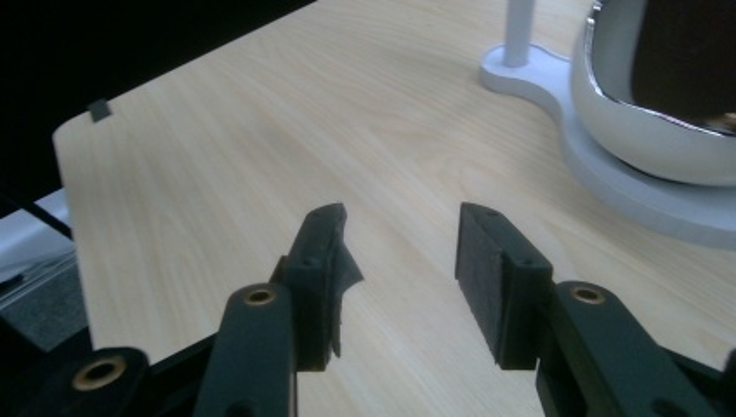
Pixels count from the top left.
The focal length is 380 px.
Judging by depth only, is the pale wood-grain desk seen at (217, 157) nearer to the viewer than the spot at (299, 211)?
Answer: No
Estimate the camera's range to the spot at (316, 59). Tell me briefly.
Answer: Roughly 407 millimetres from the viewpoint.
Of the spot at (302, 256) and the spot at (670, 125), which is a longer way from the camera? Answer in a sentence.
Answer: The spot at (670, 125) is the more distant one.
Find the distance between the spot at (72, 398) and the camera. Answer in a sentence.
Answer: Its depth is about 51 millimetres.
